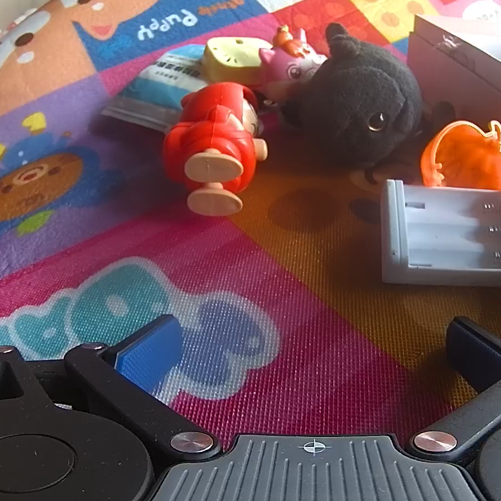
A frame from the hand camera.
After mirroring the image horizontally, which of the two has the larger x coordinate, the grey battery charger or the black plush? -> the black plush
In a Ken Burns effect going from the grey battery charger to the black plush, does the view drift right or left? -> left
Turned a quarter turn counterclockwise, would the blue packet at pixel column 163, row 88 sit above the orange pumpkin-shaped shell in the picture? -> no
Panning which way, left or right, would bring the orange pumpkin-shaped shell through the centre of the view before it exits? -> right
If the image is revealed gradually from the bottom up, which of the blue packet at pixel column 163, row 88 or the grey battery charger appears last? -> the blue packet
